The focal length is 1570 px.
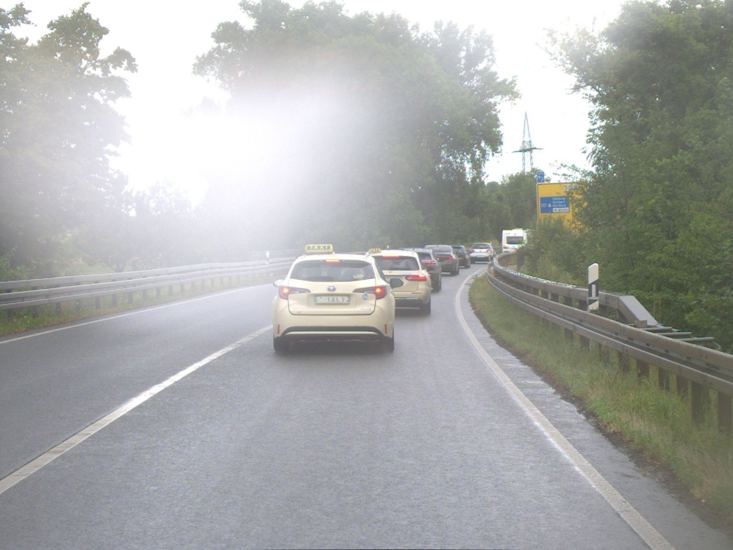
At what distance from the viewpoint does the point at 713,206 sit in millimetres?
20721

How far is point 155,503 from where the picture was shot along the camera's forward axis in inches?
367

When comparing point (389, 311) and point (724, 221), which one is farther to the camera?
point (389, 311)

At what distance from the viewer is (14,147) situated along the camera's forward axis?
135ft

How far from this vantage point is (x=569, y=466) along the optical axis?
1101 cm

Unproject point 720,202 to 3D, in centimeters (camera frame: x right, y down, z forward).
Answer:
(504, -103, 2231)

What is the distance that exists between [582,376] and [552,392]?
550mm

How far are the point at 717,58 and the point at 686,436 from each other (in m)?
24.3

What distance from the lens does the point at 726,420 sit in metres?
12.7

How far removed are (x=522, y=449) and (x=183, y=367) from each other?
28.4ft

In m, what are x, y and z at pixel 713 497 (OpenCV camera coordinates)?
(2.08, 1.32, 9.37)

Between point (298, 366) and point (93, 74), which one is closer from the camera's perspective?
point (298, 366)

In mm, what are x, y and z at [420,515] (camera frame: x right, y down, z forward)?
(312, 1368, 8980)

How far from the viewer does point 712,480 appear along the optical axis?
9.67 metres

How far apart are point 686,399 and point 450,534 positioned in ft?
21.6

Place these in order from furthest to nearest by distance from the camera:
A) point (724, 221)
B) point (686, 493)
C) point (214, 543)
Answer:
point (724, 221), point (686, 493), point (214, 543)

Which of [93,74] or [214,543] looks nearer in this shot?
[214,543]

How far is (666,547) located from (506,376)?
34.4ft

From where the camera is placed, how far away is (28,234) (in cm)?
4216

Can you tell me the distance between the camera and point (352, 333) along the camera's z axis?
21776mm

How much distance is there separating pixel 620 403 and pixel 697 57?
19525mm

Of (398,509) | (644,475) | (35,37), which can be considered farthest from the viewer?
(35,37)

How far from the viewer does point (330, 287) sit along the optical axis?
2186 cm
